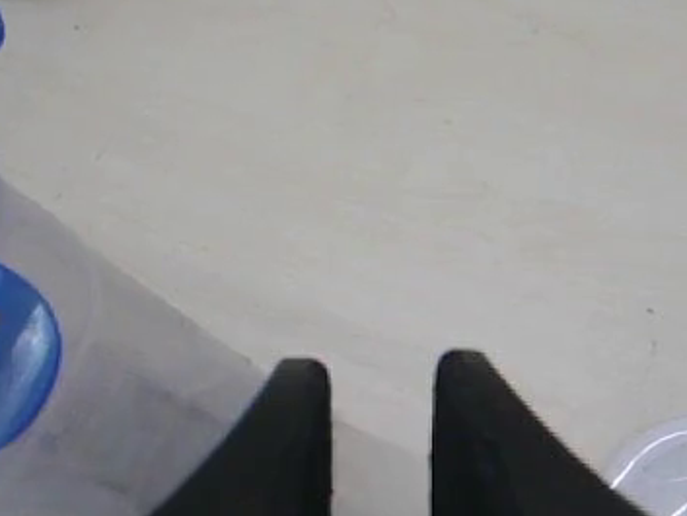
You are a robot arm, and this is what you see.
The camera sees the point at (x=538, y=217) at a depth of 32.7 cm.
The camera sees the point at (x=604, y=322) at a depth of 30.2 cm.
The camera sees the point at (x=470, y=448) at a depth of 9.2 cm.
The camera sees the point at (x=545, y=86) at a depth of 34.9 cm.
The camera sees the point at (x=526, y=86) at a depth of 35.2 cm.
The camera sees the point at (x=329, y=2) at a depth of 41.3 cm.
